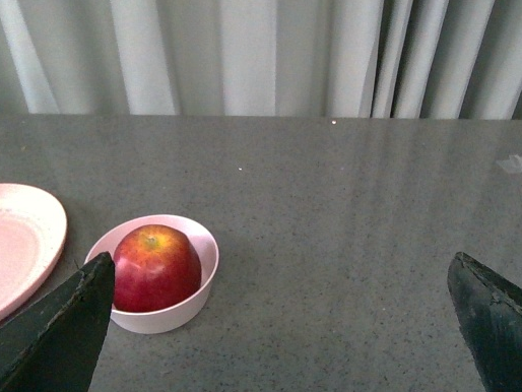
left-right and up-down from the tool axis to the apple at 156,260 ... Left 8.2 cm / down 15.4 cm.
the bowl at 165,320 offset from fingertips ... Left 7.6 cm / down 19.7 cm / forward 14.7 cm.
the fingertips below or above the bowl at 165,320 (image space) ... Above.
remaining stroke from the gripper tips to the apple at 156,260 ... 17.1 cm.
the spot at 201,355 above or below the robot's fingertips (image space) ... Below.
